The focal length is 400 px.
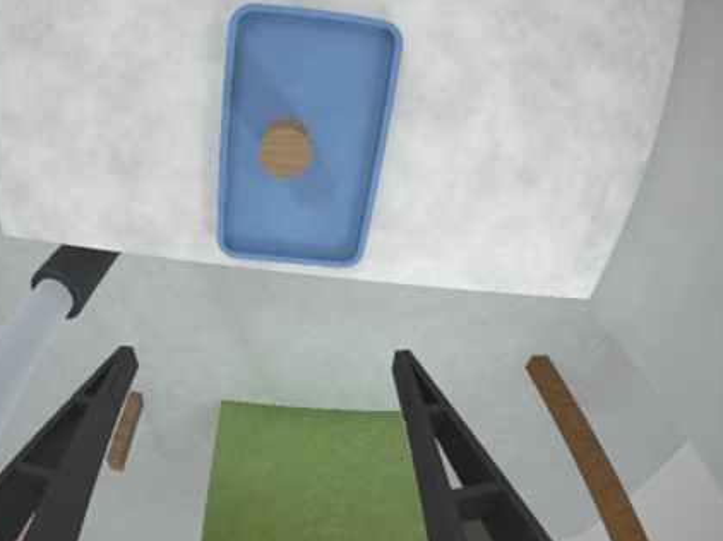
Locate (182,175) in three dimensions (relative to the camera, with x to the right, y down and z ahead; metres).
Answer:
(-0.200, -0.106, 0.406)

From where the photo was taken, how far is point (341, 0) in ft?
1.098

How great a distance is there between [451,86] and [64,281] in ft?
1.800

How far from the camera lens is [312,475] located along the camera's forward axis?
133.1 centimetres

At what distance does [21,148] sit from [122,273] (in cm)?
89.3

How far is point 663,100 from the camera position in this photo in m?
0.439

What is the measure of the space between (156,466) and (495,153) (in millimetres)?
2204

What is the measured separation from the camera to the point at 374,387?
1.586 metres

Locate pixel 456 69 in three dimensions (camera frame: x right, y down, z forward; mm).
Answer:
(110, -216, 390)

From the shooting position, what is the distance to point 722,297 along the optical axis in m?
0.361

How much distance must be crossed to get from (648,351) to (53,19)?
87.0 centimetres

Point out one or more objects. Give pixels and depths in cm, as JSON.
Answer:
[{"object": "cylinder", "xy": [285, 148], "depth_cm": 35.0}, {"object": "tray", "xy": [341, 118], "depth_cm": 40.0}]

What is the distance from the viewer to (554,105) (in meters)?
0.426

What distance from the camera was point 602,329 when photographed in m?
1.655

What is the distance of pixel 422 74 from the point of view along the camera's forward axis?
0.388 m
